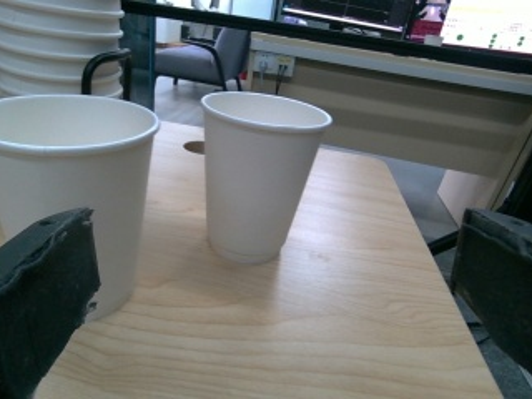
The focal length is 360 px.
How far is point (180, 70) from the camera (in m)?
3.35
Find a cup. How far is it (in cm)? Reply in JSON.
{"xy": [265, 128], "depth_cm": 20.9}
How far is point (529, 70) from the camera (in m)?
1.06
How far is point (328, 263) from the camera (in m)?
0.28
